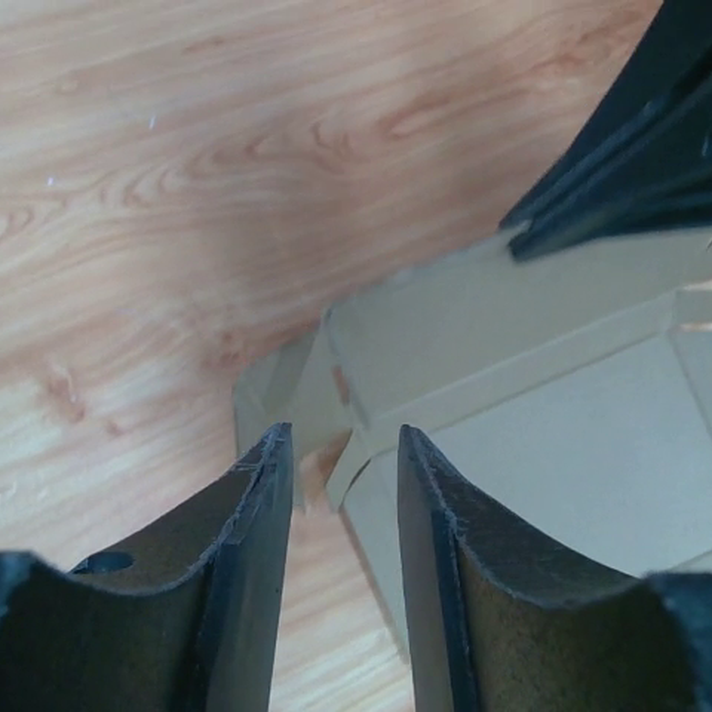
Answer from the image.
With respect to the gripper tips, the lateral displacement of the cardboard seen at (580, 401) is 5.5 inches to the right.
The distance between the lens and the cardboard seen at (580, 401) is 15.1 inches.
